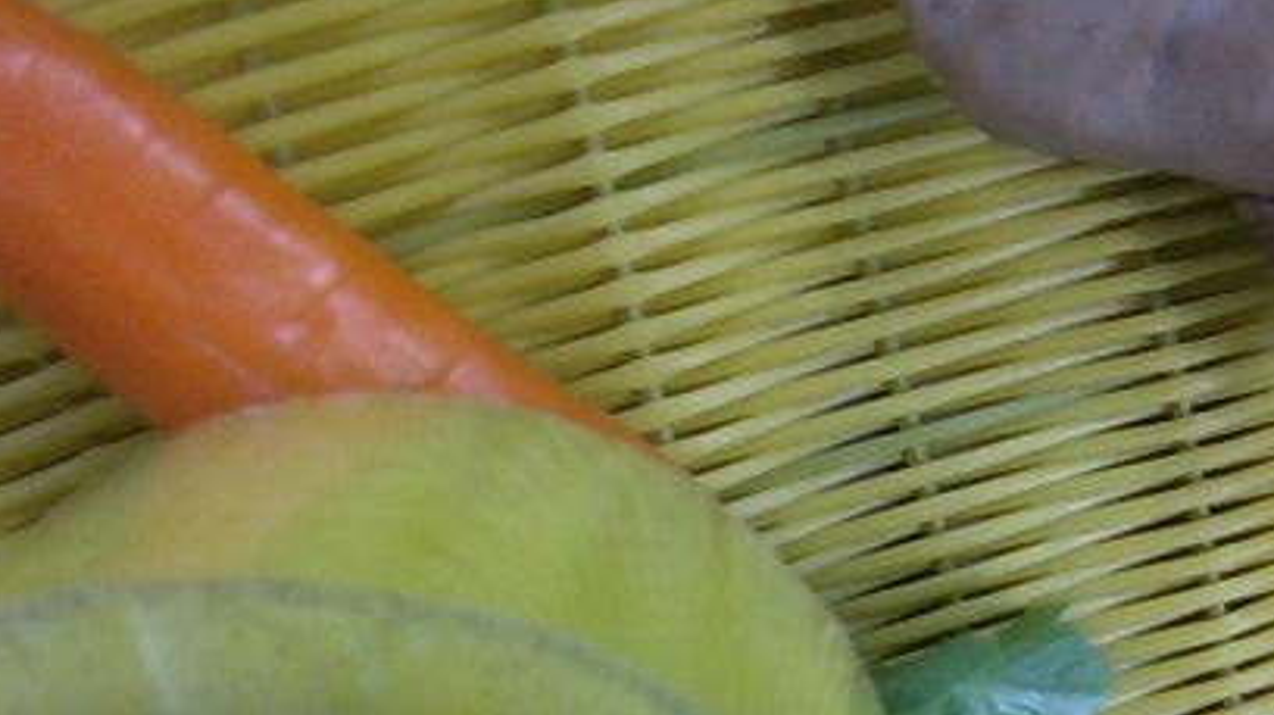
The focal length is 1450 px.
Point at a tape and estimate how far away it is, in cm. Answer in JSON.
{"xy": [441, 569], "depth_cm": 11.3}
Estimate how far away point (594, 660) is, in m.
0.113
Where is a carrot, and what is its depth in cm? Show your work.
Pixel: (70, 195)
Opposite edges: (35, 321), (191, 110)
Span in pixels = √((191 - 35)² + (321 - 110)²) = 262 px
Real span ≈ 2.7 cm
Distance = focal length × real span / span in pixels = 1450 × 2.7 / 262 = 14.9 cm
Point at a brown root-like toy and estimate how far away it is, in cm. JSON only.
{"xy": [1197, 4], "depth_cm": 16.2}
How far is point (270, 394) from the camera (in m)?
0.152
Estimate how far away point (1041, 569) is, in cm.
21.5
